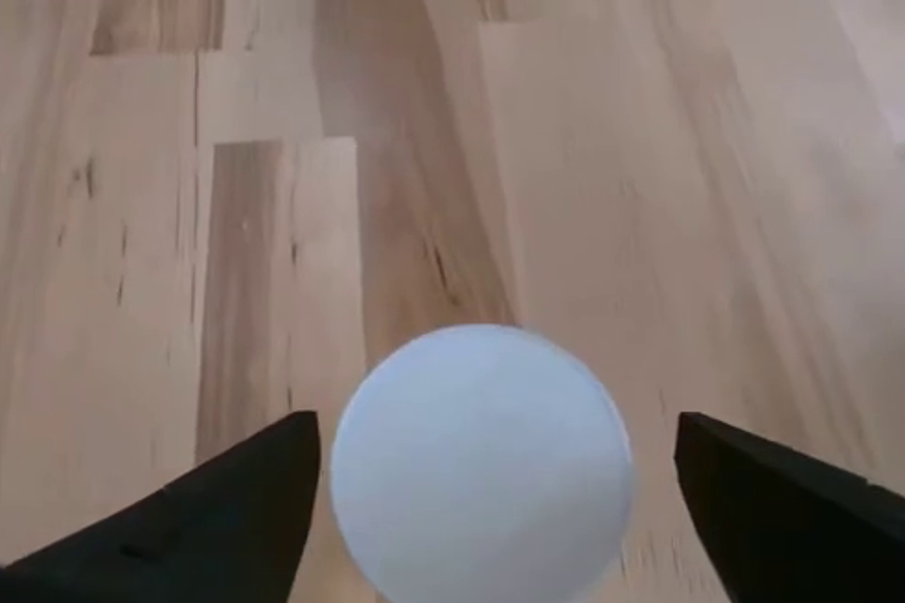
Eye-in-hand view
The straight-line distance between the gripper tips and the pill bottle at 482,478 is 24 mm.
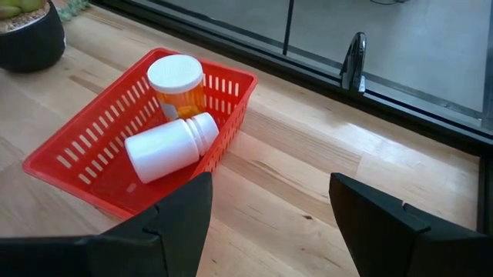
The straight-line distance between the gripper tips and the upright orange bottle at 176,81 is 131 mm.
